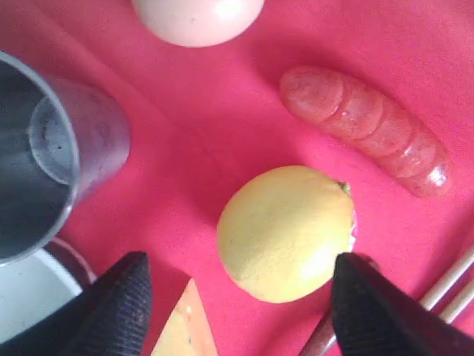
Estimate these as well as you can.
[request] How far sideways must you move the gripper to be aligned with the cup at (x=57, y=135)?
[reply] left by 9.9 cm
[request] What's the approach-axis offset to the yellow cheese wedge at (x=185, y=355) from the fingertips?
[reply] 5.3 cm
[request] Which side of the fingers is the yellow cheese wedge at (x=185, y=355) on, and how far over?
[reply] left by 2.8 cm
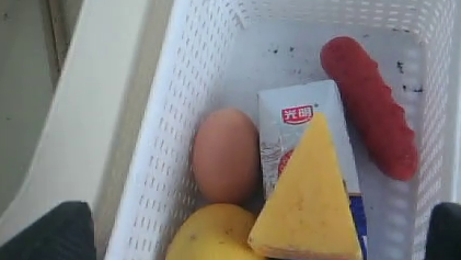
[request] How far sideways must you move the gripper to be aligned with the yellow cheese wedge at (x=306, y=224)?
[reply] right by 2.1 cm
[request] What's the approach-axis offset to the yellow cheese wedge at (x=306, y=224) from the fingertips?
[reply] 10.2 cm
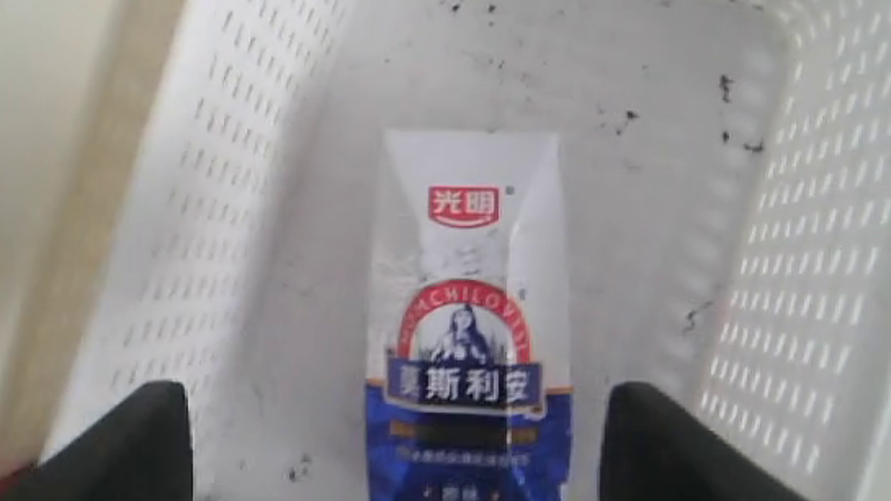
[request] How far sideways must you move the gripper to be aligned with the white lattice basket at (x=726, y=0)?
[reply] right by 9.4 cm
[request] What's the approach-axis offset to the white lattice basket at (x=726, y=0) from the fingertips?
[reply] 13.4 cm
